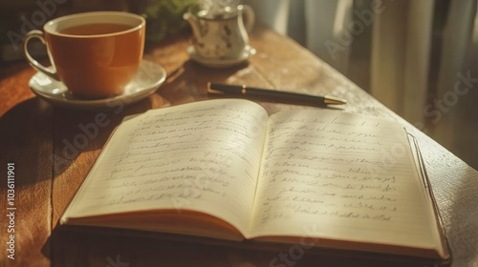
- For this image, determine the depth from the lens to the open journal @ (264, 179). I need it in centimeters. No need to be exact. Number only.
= 63
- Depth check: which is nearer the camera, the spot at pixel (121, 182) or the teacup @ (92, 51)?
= spot at pixel (121, 182)
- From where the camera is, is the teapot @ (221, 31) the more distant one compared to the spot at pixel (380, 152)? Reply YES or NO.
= YES
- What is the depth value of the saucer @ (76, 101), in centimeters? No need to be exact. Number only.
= 76
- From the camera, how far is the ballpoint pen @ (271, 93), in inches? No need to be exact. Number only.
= 31
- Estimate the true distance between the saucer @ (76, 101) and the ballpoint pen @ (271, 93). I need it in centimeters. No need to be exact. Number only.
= 20
